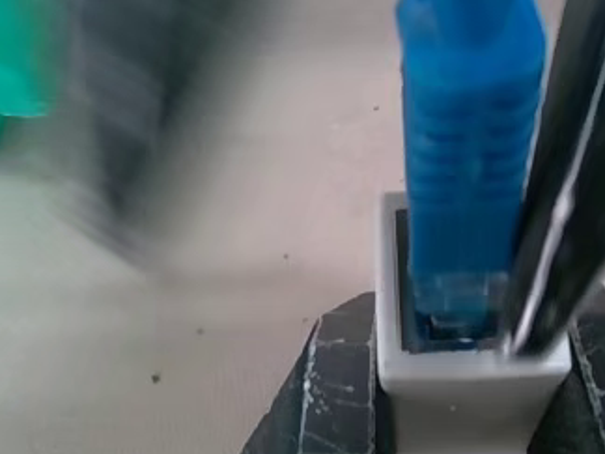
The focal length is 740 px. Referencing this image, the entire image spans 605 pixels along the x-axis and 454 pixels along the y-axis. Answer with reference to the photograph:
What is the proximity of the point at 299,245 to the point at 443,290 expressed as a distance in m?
0.053

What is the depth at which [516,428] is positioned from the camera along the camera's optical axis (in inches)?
3.03

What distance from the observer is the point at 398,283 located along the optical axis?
0.244 ft

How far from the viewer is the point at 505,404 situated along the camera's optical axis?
0.072 metres

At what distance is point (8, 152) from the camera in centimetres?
14.3

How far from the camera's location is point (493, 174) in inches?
2.26

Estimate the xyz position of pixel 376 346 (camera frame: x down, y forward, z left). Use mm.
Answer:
(12, 75, -8)

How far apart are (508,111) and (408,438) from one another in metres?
0.041

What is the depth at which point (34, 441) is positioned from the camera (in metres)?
0.109

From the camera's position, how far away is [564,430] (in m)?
0.068

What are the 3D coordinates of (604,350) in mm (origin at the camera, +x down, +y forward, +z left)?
(12, 70, -30)

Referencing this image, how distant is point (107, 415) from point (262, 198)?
4.1 centimetres

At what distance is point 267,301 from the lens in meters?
0.112

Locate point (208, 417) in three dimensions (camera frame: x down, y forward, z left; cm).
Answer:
(2.7, 10.4, 1.3)

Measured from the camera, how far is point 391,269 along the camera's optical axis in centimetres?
7.5

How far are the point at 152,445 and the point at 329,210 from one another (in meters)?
0.044

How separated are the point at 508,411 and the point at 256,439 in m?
0.026
